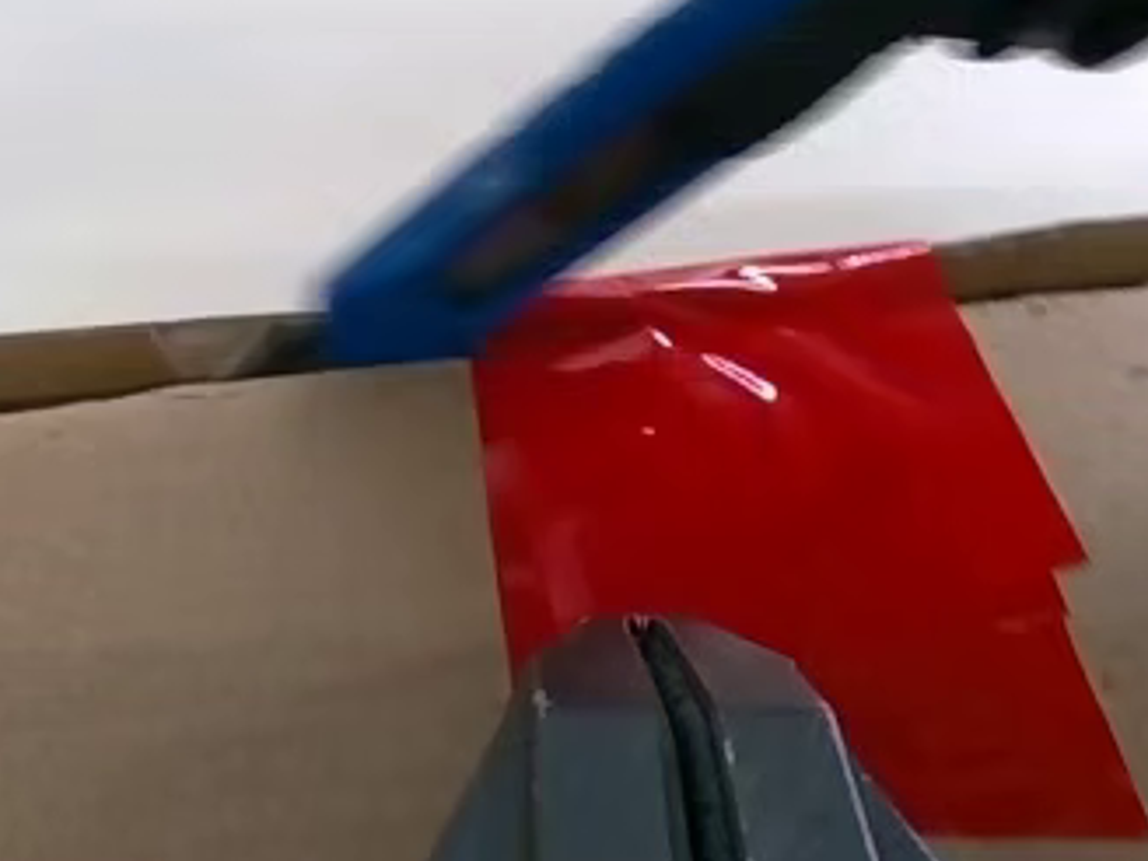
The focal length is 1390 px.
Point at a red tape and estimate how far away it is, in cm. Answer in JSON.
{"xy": [778, 453], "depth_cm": 11.9}
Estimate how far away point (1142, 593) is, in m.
0.110
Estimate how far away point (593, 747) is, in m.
0.072
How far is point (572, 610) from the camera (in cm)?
10.8
